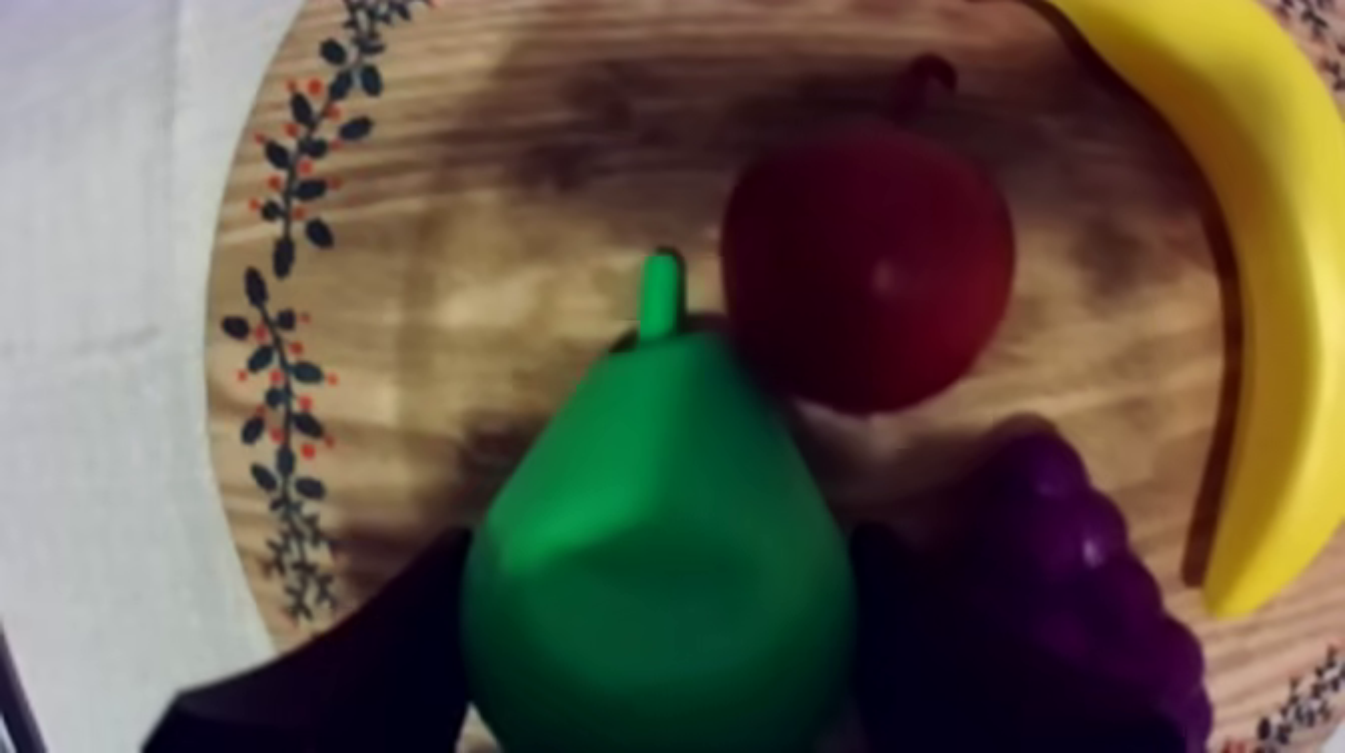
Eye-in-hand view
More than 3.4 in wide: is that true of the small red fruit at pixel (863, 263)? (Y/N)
N
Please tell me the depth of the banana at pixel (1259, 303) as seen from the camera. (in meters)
0.123
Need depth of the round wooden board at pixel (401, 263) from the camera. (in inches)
5.6
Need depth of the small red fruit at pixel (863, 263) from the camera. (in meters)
0.105
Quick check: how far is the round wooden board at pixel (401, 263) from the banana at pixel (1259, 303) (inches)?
6.7
